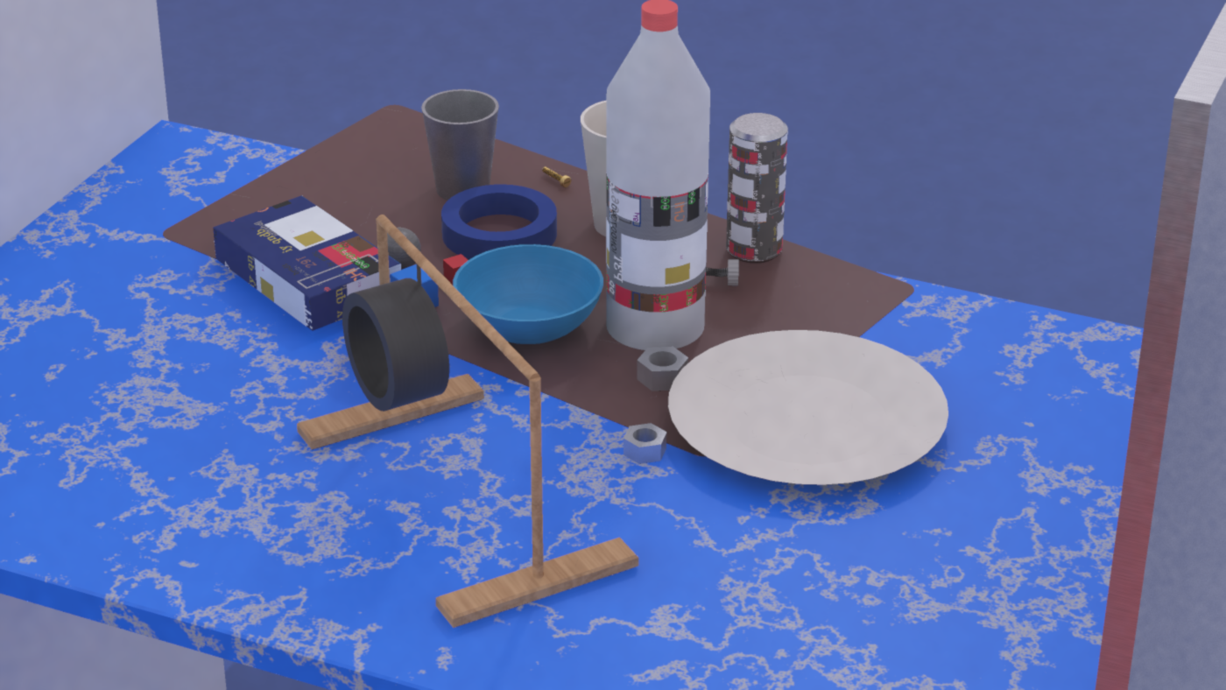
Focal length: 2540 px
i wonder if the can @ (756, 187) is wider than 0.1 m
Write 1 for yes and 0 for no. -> 0
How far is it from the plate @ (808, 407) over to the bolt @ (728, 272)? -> Around 0.22 m.
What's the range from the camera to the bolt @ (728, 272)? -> Somewhere near 2.32 m.
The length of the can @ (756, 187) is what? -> 0.14 m or so.
